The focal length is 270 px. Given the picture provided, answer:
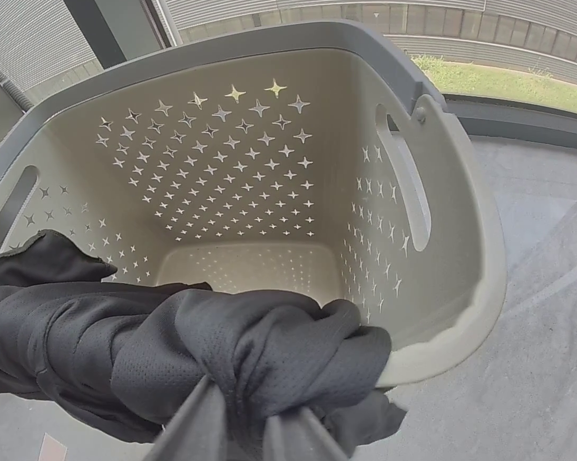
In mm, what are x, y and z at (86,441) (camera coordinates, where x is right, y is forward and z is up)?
(-339, 326, -385)

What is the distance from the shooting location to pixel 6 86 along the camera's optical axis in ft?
0.992

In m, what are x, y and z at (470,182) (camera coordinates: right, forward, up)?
(0.071, 0.099, 0.018)

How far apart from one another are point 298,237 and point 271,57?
0.302 meters

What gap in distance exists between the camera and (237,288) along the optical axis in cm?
46.0

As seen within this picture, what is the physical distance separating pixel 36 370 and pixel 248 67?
0.286m

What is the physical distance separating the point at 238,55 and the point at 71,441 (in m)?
0.660

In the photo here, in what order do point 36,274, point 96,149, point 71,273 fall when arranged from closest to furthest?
point 36,274
point 71,273
point 96,149

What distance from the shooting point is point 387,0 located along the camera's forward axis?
0.451m

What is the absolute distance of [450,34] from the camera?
48.8cm

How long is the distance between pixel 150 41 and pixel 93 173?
0.379 meters

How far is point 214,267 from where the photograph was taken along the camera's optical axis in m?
0.484

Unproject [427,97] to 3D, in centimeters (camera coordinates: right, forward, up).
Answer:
(7.2, 12.7, 6.6)

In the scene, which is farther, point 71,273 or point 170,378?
point 71,273

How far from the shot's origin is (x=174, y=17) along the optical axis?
19.05 inches

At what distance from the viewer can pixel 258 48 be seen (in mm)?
216

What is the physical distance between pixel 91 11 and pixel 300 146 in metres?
0.460

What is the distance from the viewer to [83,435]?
332 millimetres

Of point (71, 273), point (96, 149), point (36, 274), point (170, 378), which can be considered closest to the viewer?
point (170, 378)

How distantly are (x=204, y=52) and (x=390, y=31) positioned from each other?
1.628 ft

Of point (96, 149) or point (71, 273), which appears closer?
point (71, 273)

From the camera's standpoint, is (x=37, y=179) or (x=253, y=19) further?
(x=253, y=19)

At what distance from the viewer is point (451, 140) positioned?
0.355 ft
